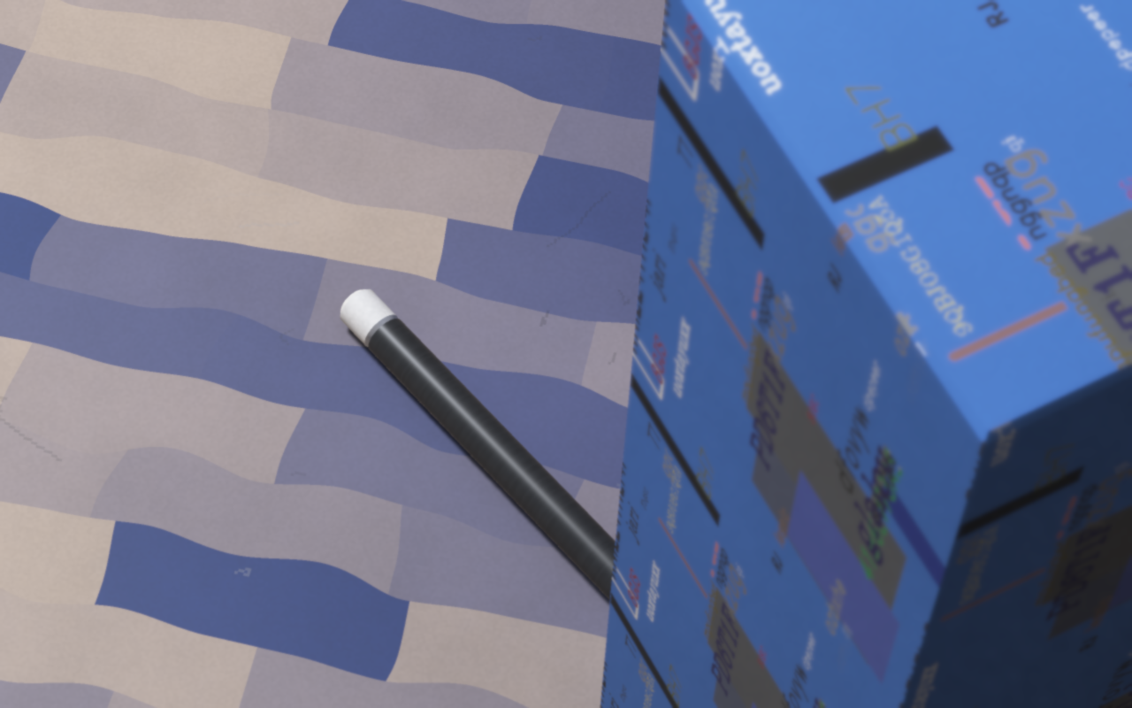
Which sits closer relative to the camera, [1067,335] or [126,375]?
[1067,335]

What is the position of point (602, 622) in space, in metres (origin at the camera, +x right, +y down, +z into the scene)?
(0.006, 0.045, 0.486)

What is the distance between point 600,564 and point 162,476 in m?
0.077

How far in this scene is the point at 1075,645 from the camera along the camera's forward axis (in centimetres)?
33.4

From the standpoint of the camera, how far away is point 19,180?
528mm

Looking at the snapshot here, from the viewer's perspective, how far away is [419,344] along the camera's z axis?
0.505 metres

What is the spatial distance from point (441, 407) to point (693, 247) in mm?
183

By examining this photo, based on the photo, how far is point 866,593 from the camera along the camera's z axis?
1.035 ft

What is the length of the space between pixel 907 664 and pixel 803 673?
0.037 meters

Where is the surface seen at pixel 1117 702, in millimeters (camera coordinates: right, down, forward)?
(69, 43, 362)

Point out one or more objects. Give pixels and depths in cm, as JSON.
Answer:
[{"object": "pen", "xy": [482, 436], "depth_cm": 49.5}]

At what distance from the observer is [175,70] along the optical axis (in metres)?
0.541

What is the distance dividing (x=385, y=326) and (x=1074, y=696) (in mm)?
186

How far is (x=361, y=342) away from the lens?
1.681ft

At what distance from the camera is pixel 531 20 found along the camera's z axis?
1.801 feet

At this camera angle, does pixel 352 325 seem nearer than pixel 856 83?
No

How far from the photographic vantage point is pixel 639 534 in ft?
1.280

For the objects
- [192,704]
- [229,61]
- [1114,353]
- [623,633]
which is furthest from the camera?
[229,61]
